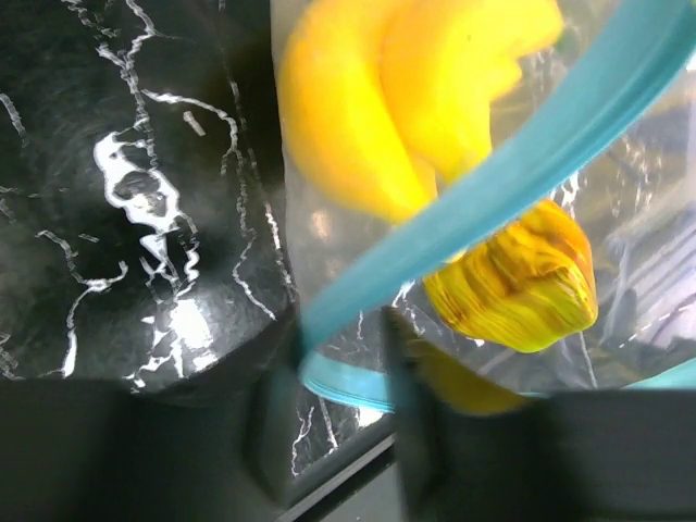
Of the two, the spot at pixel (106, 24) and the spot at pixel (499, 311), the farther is the spot at pixel (106, 24).
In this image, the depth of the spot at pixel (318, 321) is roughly 13.0 centimetres.
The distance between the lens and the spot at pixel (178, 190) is 18.2 centimetres.
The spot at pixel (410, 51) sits 14.1 centimetres from the camera.
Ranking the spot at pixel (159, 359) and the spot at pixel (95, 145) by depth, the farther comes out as the spot at pixel (159, 359).
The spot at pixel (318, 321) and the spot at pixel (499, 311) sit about 5.8 centimetres from each other.
